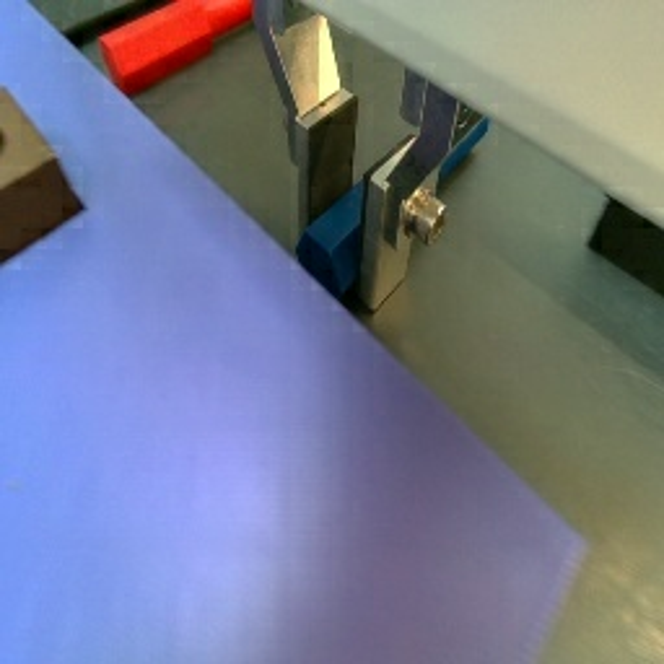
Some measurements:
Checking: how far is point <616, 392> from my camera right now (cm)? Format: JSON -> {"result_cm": 12.4}
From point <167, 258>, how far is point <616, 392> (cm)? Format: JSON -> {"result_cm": 13.2}
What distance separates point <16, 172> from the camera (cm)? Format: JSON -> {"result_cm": 7.7}
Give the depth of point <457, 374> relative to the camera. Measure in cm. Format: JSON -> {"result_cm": 12.9}
